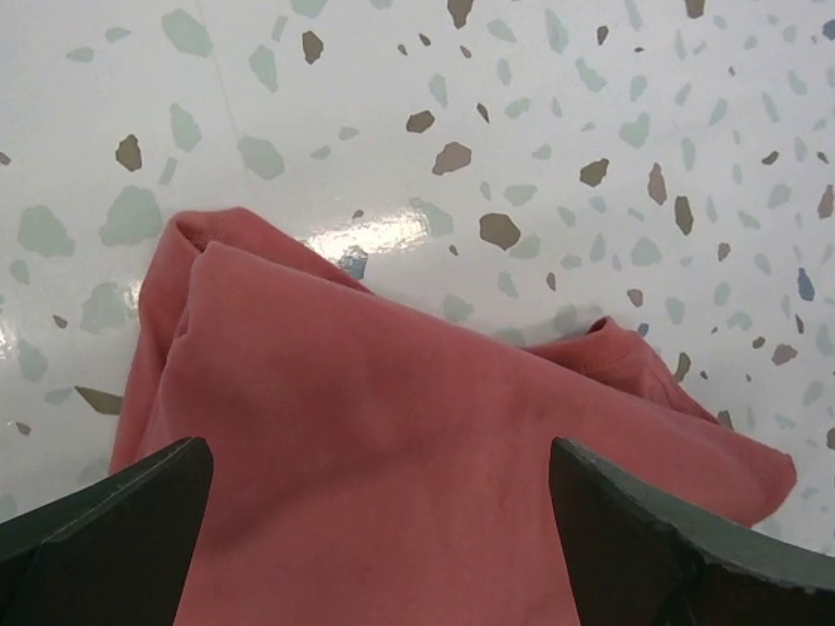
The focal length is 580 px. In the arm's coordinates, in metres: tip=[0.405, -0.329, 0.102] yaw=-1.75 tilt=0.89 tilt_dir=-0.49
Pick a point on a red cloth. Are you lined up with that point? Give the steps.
Red cloth: at (377, 565)
Where the gripper would land, going straight down: (320, 420)
Offset right in the picture ≈ 0.025 m
Offset up in the picture ≈ -0.059 m
Picture right, in the arm's axes = (cos(yaw), sin(yaw)) = (cos(-1.75), sin(-1.75)) = (-0.178, -0.984)
Picture up, in the arm's axes = (-sin(yaw), cos(yaw)) = (0.984, -0.178)
Move = offset right × picture right + offset up × picture up = 0.025 × (-0.178, -0.984) + (-0.059) × (0.984, -0.178) = (-0.063, -0.014) m
Goal = tip + move = (0.405, -0.329) + (-0.063, -0.014) = (0.342, -0.343) m
Distance to move = √((-0.063)² + (-0.014)²) = 0.065 m
Lined up (within 0.02 m)? 0.065 ≥ 0.02, so no
